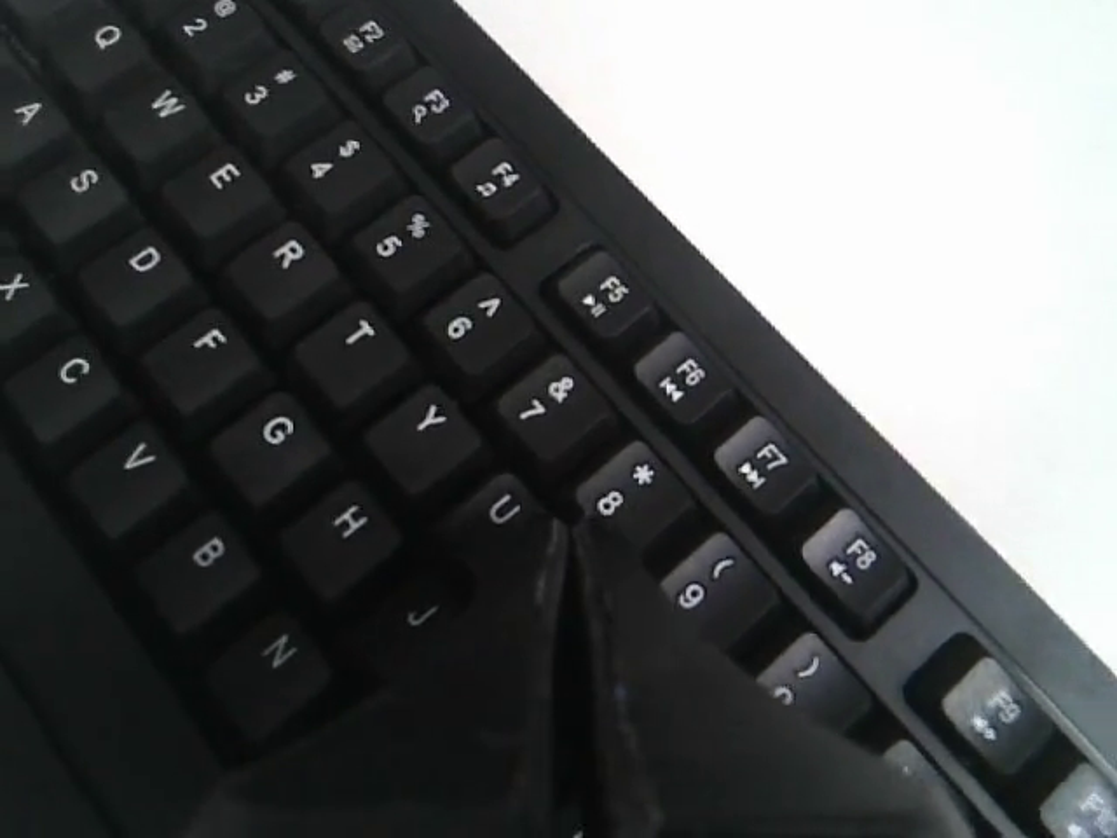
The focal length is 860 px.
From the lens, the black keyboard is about 0.140 metres away.
